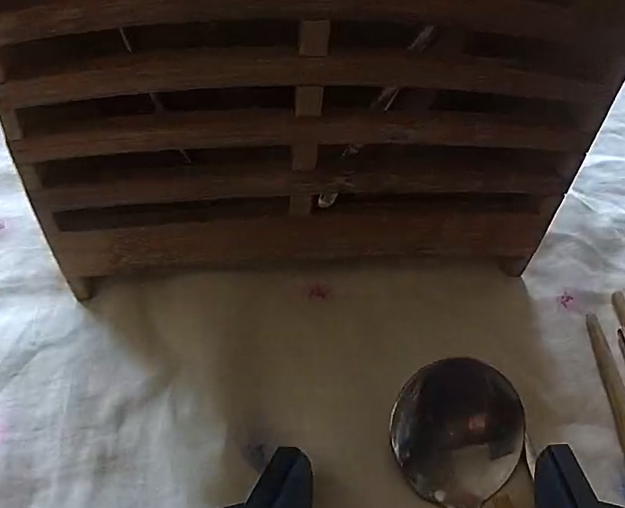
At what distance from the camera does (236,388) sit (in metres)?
0.137

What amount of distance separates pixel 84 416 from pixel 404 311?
0.092 meters

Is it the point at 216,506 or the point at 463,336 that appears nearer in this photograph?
the point at 216,506

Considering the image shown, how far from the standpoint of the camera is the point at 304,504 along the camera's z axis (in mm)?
111

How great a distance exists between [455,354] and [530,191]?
0.161 ft

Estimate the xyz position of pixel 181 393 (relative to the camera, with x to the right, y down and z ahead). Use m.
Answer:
(-0.034, 0.034, 0.135)

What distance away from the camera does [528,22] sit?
10.3 centimetres

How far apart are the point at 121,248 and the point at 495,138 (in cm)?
9.9

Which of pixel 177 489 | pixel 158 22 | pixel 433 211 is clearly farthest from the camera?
pixel 433 211

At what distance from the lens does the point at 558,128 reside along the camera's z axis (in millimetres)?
125

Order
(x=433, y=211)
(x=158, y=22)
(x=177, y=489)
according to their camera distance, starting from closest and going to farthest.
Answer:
(x=158, y=22)
(x=177, y=489)
(x=433, y=211)

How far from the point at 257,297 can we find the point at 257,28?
0.250 feet

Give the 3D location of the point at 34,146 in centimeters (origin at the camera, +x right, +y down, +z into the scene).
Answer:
(-6.4, -2.6, 11.5)

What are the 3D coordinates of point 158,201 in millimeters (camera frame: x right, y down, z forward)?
(-38, -13, 133)

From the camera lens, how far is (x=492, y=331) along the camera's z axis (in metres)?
0.152

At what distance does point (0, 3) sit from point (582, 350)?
17.3 centimetres

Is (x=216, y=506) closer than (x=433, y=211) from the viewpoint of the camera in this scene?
Yes

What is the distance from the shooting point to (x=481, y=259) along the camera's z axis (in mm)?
169

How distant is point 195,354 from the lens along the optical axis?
143 millimetres

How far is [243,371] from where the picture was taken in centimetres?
14.0

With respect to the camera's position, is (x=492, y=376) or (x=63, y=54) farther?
(x=492, y=376)

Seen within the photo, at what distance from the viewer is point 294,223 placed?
0.473ft

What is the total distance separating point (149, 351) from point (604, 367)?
0.129m
